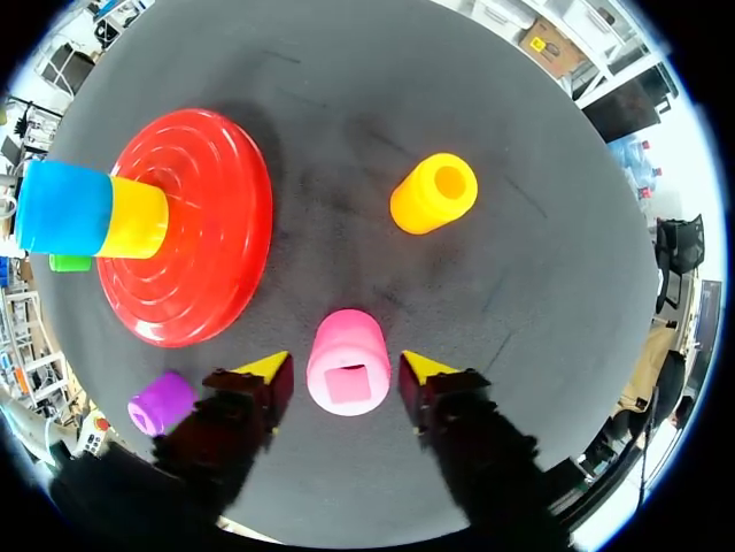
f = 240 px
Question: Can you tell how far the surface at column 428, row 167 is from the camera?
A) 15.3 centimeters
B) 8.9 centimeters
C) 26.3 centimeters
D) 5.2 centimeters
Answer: B

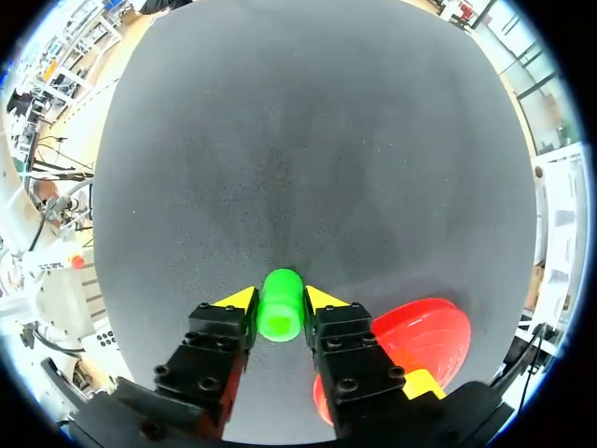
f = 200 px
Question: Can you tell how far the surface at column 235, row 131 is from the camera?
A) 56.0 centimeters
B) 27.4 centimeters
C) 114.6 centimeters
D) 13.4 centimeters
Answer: D

